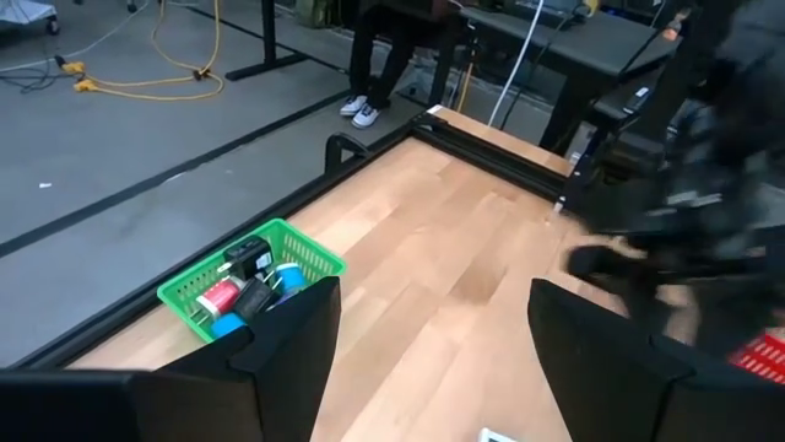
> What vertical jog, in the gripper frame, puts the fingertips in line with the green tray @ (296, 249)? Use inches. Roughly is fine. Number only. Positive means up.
-5
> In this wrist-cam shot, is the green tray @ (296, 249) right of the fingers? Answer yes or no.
no
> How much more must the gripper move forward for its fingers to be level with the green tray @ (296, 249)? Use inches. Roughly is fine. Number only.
13
